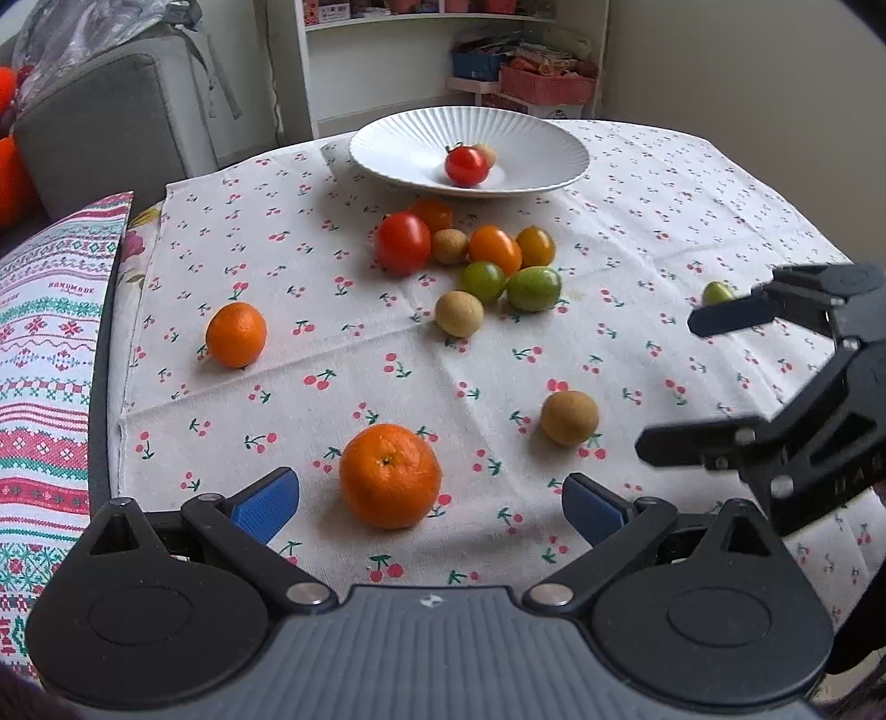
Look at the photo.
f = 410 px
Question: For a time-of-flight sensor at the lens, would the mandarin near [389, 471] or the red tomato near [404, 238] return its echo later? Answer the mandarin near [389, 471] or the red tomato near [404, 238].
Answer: The red tomato.

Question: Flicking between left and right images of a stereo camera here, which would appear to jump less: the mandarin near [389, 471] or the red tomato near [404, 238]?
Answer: The red tomato.

